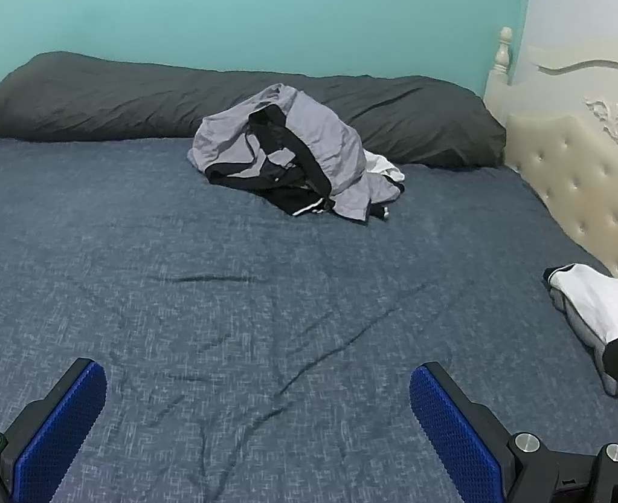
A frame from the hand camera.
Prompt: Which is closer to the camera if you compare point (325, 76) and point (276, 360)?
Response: Point (276, 360).

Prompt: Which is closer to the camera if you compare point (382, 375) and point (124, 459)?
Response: Point (124, 459).

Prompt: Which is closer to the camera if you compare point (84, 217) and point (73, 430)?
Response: Point (73, 430).

